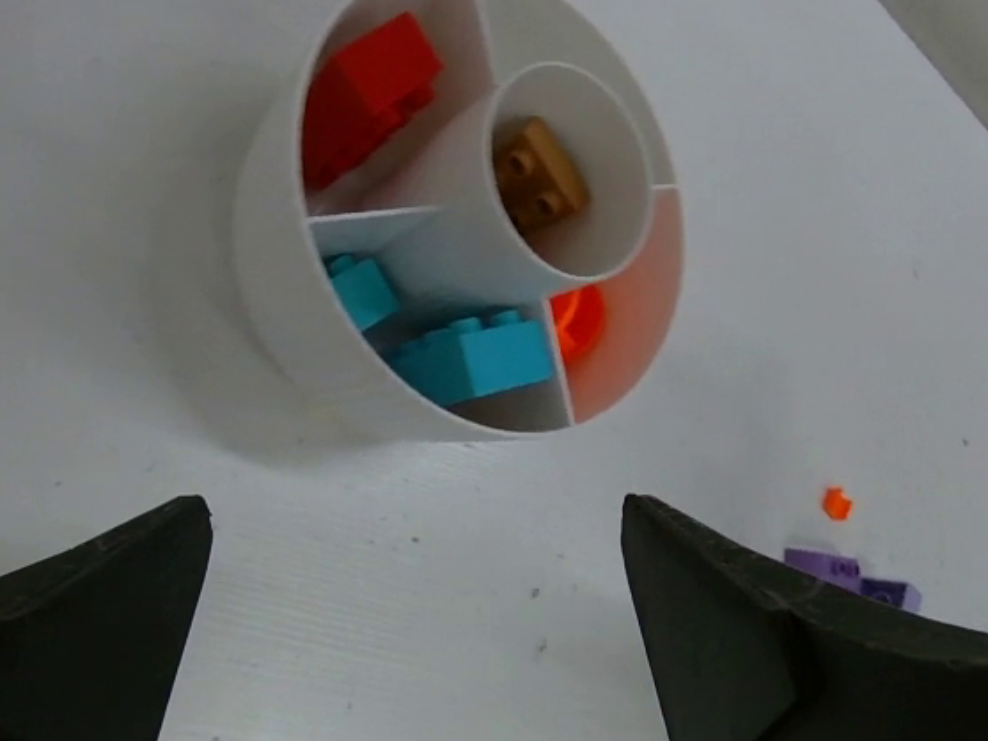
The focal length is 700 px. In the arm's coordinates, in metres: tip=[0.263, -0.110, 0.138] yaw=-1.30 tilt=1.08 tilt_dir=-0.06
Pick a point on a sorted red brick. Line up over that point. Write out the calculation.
Sorted red brick: at (380, 80)
Spot straight below the gripper: (244, 506)
Offset right in the image ≈ 0.008 m
Offset up in the image ≈ 0.120 m
Image right, in the arm's axes = (cos(yaw), sin(yaw)) = (cos(-1.30), sin(-1.30)) = (0.267, -0.964)
Image up, in the arm's axes = (-sin(yaw), cos(yaw)) = (0.964, 0.267)
Move = offset right * image right + offset up * image up = 0.008 * (0.267, -0.964) + 0.120 * (0.964, 0.267) = (0.118, 0.024) m
Goal = tip + move = (0.263, -0.110) + (0.118, 0.024) = (0.381, -0.086) m
Distance to move = sqrt(0.118^2 + 0.024^2) = 0.120 m
Already lined up (within 0.02 m)? 0.120 >= 0.02, so no
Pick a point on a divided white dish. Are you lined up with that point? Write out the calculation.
Divided white dish: at (291, 302)
Spot straight below the gripper: (244, 506)
Offset right in the image ≈ -0.007 m, ignoring height (the point only appears right of the landing spot because of the viewpoint)
Offset up in the image ≈ 0.060 m
Image right, in the arm's axes = (cos(yaw), sin(yaw)) = (cos(-1.30), sin(-1.30)) = (0.267, -0.964)
Image up, in the arm's axes = (-sin(yaw), cos(yaw)) = (0.964, 0.267)
Move = offset right * image right + offset up * image up = -0.007 * (0.267, -0.964) + 0.060 * (0.964, 0.267) = (0.056, 0.023) m
Goal = tip + move = (0.263, -0.110) + (0.056, 0.023) = (0.319, -0.087) m
Distance to move = sqrt(0.056^2 + 0.023^2) = 0.061 m
Lined up (within 0.02 m)? 0.061 >= 0.02, so no
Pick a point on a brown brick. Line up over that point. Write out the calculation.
Brown brick: at (540, 169)
Spot straight below the gripper: (244, 506)
Offset right in the image ≈ 0.065 m
Offset up in the image ≈ 0.107 m
Image right, in the arm's axes = (cos(yaw), sin(yaw)) = (cos(-1.30), sin(-1.30)) = (0.267, -0.964)
Image up, in the arm's axes = (-sin(yaw), cos(yaw)) = (0.964, 0.267)
Move = offset right * image right + offset up * image up = 0.065 * (0.267, -0.964) + 0.107 * (0.964, 0.267) = (0.121, -0.034) m
Goal = tip + move = (0.263, -0.110) + (0.121, -0.034) = (0.384, -0.144) m
Distance to move = sqrt(0.121^2 + (-0.034)^2) = 0.126 m
Already lined up (within 0.02 m)? 0.126 >= 0.02, so no
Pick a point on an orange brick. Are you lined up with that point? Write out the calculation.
Orange brick: at (575, 323)
Spot straight below the gripper: (244, 506)
Offset right in the image ≈ 0.106 m
Offset up in the image ≈ 0.069 m
Image right, in the arm's axes = (cos(yaw), sin(yaw)) = (cos(-1.30), sin(-1.30)) = (0.267, -0.964)
Image up, in the arm's axes = (-sin(yaw), cos(yaw)) = (0.964, 0.267)
Move = offset right * image right + offset up * image up = 0.106 * (0.267, -0.964) + 0.069 * (0.964, 0.267) = (0.095, -0.084) m
Goal = tip + move = (0.263, -0.110) + (0.095, -0.084) = (0.358, -0.194) m
Distance to move = sqrt(0.095^2 + (-0.084)^2) = 0.127 m
Lined up (within 0.02 m)? 0.127 >= 0.02, so no
